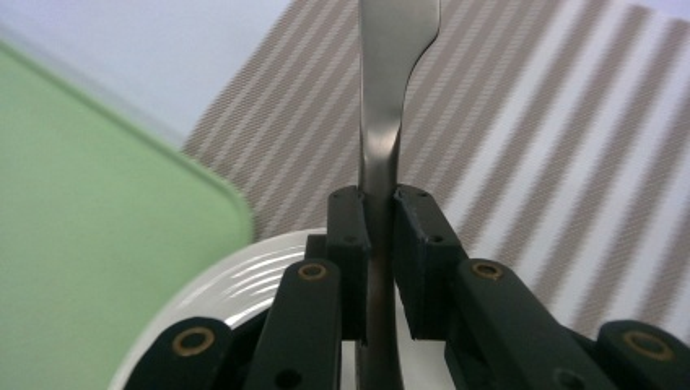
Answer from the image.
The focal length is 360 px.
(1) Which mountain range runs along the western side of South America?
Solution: The Andes run along the western side of South America.
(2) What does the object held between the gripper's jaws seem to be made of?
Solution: Shiny metal
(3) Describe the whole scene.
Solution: A black two-jawed gripper is holding a silver table knife upright in the view. Behind it are a white dish with a ridged rim and a grey-brown and white striped placemat. A flat light green object with rounded corners fills the left side, on a pale surface.
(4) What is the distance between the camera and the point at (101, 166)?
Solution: 22.0 centimeters or so.
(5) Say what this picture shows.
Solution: A black gripper holds a metal table knife above a white dish and a striped placemat, with a flat green object to the left.
